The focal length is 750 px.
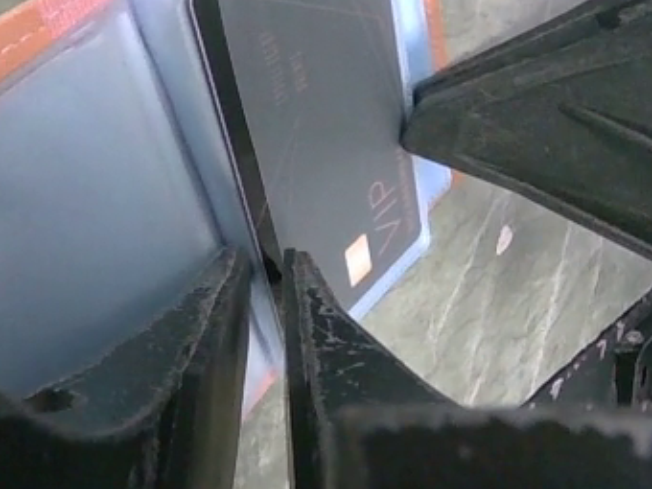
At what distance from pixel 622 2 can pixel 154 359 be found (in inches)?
5.21

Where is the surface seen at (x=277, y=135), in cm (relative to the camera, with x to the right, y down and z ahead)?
(-0.9, -2.1, 14.3)

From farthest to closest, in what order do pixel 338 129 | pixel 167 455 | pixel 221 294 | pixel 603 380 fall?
pixel 603 380, pixel 338 129, pixel 221 294, pixel 167 455

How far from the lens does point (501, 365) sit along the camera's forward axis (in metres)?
0.27

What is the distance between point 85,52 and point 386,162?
0.08 meters

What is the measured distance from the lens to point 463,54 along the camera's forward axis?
0.21 m

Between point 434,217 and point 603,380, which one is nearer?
point 434,217

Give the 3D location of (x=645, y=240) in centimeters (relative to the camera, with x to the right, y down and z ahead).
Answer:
(7.1, -0.1, 17.0)

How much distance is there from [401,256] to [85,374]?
11.4cm

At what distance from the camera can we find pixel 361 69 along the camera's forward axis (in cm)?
15.8

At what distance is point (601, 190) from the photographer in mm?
172

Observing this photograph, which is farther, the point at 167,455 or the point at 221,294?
the point at 221,294

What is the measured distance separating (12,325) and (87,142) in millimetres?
31

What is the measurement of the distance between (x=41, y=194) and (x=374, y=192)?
8.0 centimetres

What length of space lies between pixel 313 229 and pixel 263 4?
4.9 cm

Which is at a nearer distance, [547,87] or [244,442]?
[547,87]

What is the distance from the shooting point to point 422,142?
0.17 meters

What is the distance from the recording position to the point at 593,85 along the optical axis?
15.8cm

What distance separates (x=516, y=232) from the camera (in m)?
0.26

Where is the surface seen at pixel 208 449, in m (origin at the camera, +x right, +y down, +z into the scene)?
(-0.015, 0.026, 0.097)

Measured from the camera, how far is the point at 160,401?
0.250 feet

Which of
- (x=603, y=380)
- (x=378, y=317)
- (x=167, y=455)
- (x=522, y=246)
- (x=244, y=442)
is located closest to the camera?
(x=167, y=455)

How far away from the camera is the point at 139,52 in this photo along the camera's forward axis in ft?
0.40
